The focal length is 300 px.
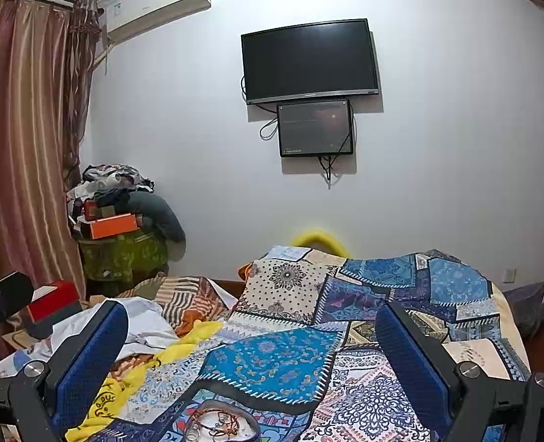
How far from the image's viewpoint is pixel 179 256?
2.041 metres

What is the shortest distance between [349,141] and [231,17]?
1085 millimetres

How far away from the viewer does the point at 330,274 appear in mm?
909

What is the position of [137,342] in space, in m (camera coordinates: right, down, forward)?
(-0.408, 0.378, 0.815)

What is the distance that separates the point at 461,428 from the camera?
0.052 meters

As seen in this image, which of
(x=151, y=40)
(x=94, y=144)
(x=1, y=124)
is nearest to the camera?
(x=1, y=124)

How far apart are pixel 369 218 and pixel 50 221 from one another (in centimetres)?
195.5

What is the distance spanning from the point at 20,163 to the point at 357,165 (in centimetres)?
204.9

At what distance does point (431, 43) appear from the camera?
4.272 ft

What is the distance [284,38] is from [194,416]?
1.726 m

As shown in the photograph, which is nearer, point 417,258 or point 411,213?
point 417,258

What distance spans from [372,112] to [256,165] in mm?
734

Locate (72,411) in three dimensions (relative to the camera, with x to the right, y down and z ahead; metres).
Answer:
(-0.061, 0.060, 0.065)

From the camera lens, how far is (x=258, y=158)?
1744 mm

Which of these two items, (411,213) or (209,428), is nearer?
(209,428)

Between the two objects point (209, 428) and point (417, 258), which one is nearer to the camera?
point (209, 428)

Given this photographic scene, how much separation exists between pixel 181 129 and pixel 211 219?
620 millimetres

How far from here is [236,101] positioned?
1705mm

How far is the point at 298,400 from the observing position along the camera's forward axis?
1.382 ft

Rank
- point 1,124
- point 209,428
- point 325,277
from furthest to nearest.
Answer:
point 1,124 > point 325,277 > point 209,428

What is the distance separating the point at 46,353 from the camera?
2.283ft

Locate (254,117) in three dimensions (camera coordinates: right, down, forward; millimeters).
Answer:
(-96, -602, 1697)

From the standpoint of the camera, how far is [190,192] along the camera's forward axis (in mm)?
1914
